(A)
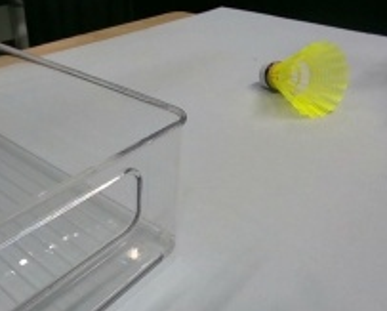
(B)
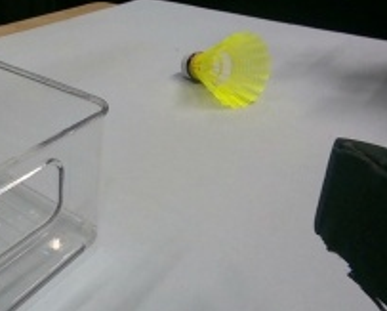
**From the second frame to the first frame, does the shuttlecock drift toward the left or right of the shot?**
Right

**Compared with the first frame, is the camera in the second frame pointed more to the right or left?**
Right

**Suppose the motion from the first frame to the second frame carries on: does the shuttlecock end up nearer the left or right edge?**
Left

